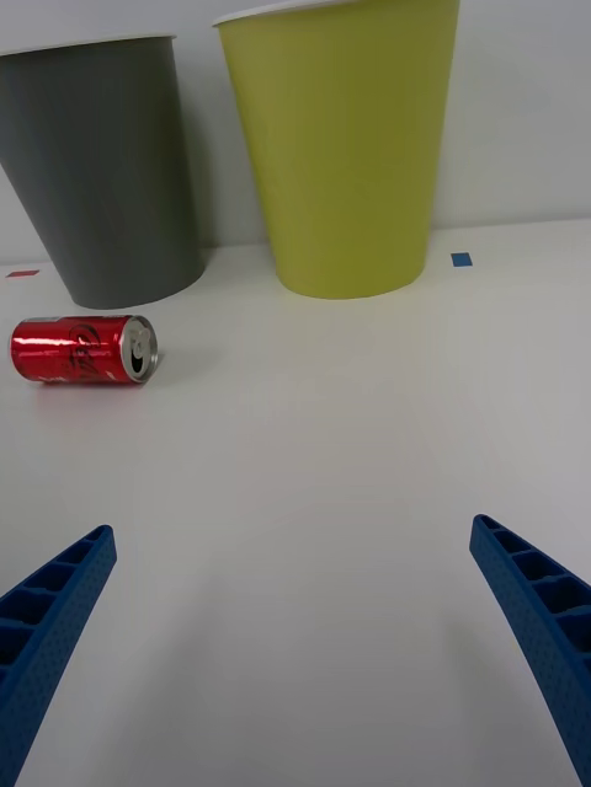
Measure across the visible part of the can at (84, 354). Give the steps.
True span ≈ 5.3 cm
Edge pixels: (84, 316), (84, 384)
Span in the image = 384 − 316 = 68 px
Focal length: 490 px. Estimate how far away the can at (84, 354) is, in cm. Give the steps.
Depth = focal length × true span ÷ span in the image = 490 × 5.3 ÷ 68 = 38.2 cm
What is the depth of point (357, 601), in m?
0.217
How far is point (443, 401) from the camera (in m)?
0.325
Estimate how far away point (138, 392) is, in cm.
37.8
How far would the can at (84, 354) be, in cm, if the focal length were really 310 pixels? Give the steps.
Depth = focal length × true span ÷ span in the image = 310 × 5.3 ÷ 68 = 24.2 cm
